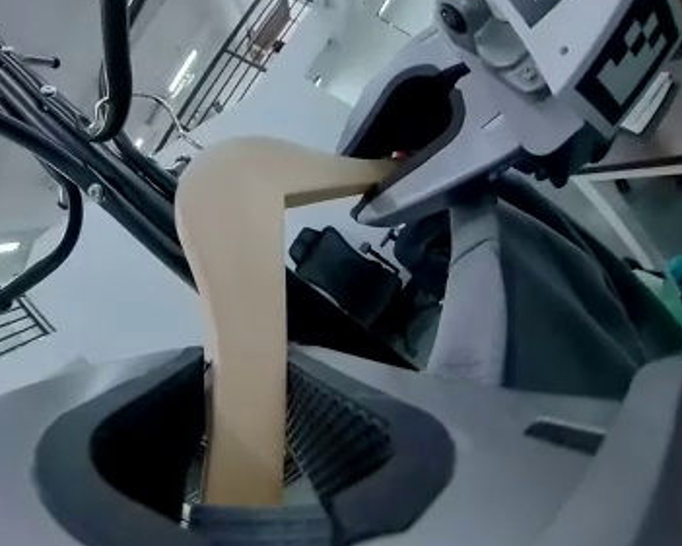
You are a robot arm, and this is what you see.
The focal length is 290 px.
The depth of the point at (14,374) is 1.8 m.
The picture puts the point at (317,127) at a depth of 2.5 m.
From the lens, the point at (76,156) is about 0.1 m away.
